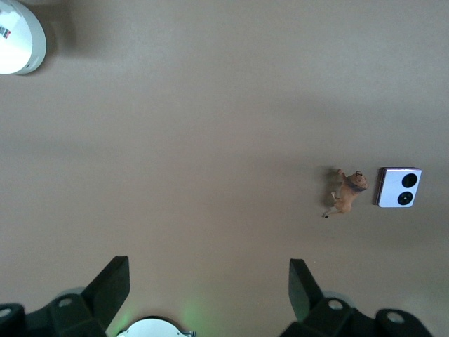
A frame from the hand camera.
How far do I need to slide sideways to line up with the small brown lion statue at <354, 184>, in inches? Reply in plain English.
The sideways correction needed to align the end effector with the small brown lion statue at <354, 184> is 9.5 in right.
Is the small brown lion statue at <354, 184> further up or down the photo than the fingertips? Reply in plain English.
The small brown lion statue at <354, 184> is further up in the photo.
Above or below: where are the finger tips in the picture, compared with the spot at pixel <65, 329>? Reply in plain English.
The finger tips appear above the spot at pixel <65, 329> in the picture.
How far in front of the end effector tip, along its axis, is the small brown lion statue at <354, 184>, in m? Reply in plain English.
In the gripper's forward direction, the gap from the tips to the small brown lion statue at <354, 184> measures 0.329 m.
